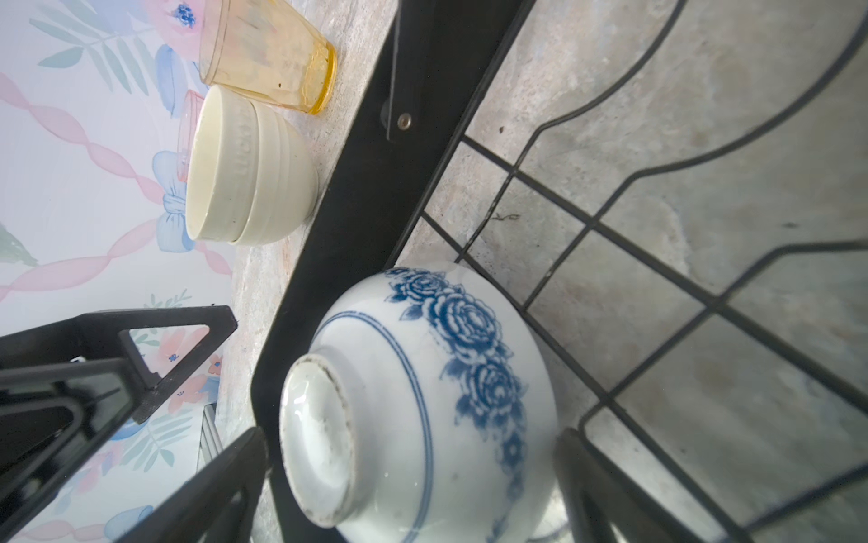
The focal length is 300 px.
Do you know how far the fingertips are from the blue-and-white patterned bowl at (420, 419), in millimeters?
16
